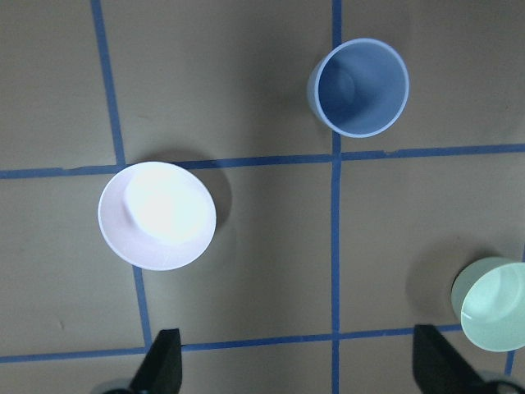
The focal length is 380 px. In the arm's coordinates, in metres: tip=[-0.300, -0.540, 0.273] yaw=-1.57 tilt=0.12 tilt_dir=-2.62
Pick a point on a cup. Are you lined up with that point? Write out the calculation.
Cup: at (487, 295)
Where the gripper would land: (262, 195)
Gap right in the picture ≈ 0.289 m
Gap up in the picture ≈ -0.144 m
Picture right, in the arm's axes = (cos(yaw), sin(yaw)) = (cos(-1.57), sin(-1.57)) = (0.001, -1.000)
Picture up, in the arm's axes = (-sin(yaw), cos(yaw)) = (1.000, 0.001)
Move = gap right × picture right + gap up × picture up = 0.289 × (0.001, -1.000) + (-0.144) × (1.000, 0.001) = (-0.144, -0.289) m
Goal = tip + move = (-0.300, -0.540) + (-0.144, -0.289) = (-0.444, -0.829) m
Distance to move = √((-0.144)² + (-0.289)²) = 0.323 m
Lined up (within 0.02 m)? 0.323 ≥ 0.02, so no
